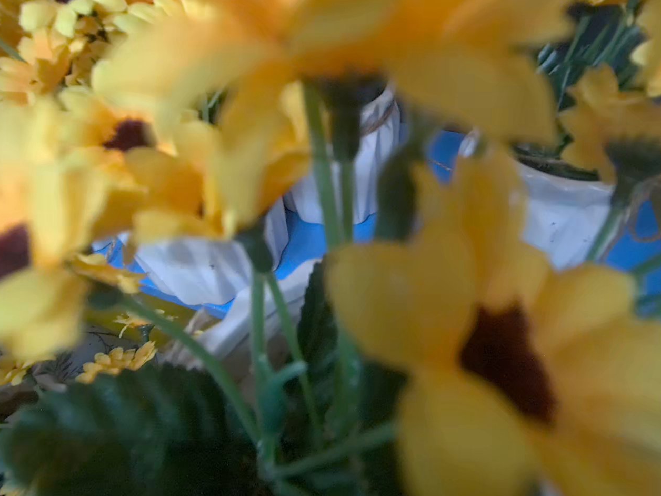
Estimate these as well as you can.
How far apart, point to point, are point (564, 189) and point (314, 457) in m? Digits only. 0.139
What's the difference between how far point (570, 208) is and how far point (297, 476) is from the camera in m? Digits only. 0.070
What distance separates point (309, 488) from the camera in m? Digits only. 0.072
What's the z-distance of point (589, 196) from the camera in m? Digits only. 0.142
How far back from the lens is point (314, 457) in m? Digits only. 0.077
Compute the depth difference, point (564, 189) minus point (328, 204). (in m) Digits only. 0.072
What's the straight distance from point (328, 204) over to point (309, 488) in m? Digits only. 0.051
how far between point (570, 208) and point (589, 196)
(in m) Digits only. 0.009
